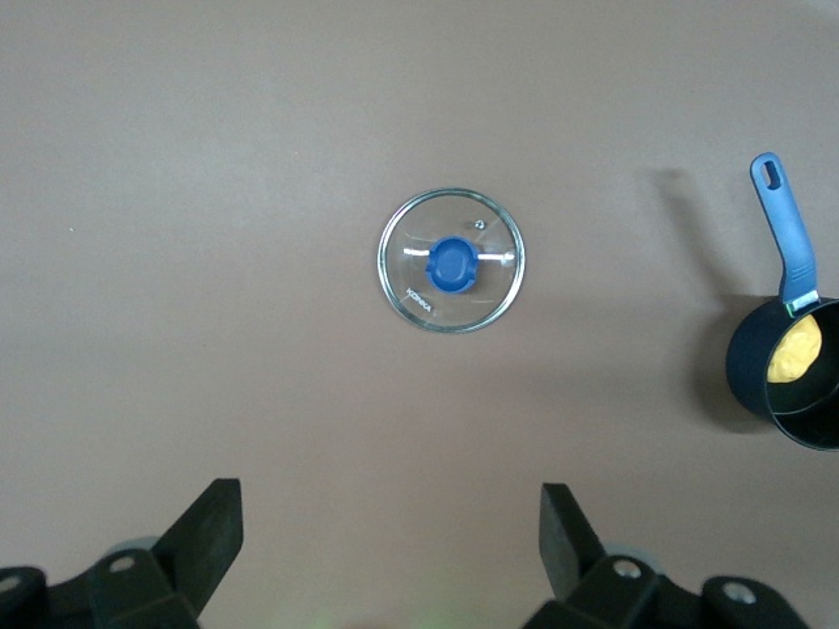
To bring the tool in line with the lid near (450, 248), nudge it right.
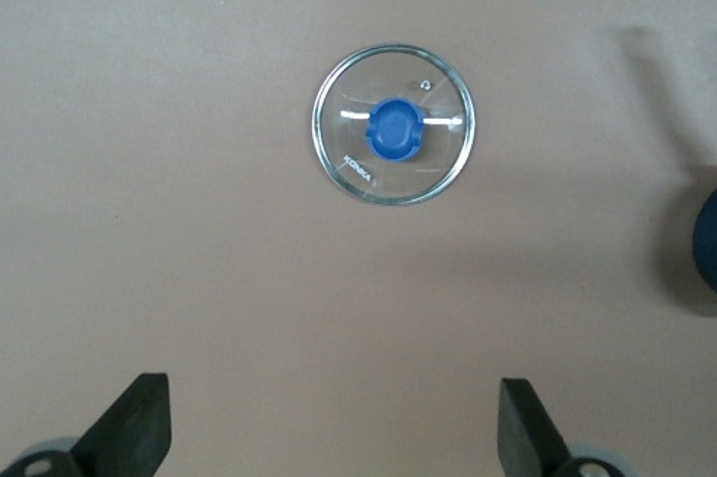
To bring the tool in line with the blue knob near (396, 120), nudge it right.
